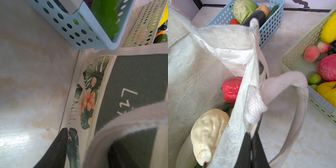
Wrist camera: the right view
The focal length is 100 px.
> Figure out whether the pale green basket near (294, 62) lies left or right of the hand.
Right.
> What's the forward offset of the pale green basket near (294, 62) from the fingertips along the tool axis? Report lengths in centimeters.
22.7 centimetres.
